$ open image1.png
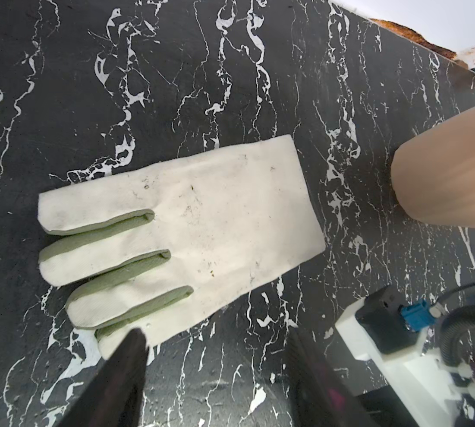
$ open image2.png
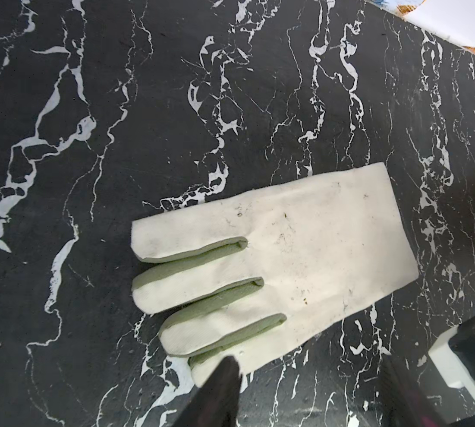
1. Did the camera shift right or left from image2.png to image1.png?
right
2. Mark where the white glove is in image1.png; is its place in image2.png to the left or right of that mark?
right
